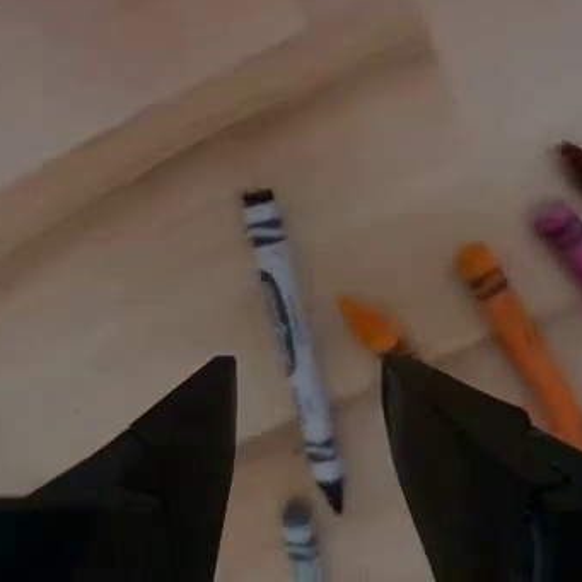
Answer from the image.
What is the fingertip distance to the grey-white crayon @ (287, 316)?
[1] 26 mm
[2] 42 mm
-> 2
